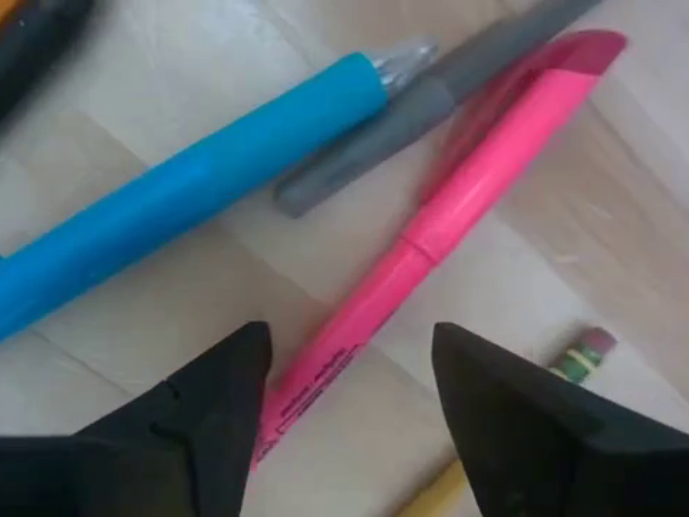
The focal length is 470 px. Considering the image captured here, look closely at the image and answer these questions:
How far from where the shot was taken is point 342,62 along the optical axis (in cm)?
8.7

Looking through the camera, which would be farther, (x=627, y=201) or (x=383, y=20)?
(x=627, y=201)

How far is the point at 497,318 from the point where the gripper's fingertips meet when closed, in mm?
35

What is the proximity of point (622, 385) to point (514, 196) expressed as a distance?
0.060 metres

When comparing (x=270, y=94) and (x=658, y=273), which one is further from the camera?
(x=658, y=273)

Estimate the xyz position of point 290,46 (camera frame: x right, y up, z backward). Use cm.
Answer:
(-1.0, 4.0, -8.7)

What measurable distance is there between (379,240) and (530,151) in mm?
35

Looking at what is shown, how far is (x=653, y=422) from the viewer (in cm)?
6.6

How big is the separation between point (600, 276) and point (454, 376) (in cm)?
4.8

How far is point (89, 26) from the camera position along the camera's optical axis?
0.255ft

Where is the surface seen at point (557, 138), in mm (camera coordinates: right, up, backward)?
(46, 26, -105)

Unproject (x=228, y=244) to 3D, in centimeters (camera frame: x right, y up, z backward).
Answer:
(-2.3, 0.3, -9.2)

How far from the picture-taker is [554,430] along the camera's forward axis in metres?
0.065

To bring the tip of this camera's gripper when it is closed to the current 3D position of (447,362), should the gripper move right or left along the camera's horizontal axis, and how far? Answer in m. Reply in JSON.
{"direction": "right", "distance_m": 0.020}

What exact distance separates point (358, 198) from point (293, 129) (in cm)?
2.1

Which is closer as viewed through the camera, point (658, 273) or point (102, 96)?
point (102, 96)

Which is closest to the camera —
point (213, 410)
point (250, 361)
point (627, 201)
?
point (213, 410)

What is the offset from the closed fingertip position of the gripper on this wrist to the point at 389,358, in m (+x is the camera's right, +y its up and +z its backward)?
(0.009, -0.003, 0.004)

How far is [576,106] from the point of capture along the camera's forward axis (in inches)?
4.12

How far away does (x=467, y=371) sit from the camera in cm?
8.9

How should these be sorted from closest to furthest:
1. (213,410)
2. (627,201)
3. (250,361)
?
(213,410)
(250,361)
(627,201)

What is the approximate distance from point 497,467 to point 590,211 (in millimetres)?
63

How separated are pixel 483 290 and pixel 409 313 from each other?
1.8cm

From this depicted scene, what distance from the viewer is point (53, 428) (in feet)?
0.293

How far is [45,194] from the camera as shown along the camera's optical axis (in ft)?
0.266

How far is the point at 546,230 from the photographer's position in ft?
0.359

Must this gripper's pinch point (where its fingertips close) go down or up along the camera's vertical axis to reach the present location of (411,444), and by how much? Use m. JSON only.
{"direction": "down", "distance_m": 0.025}
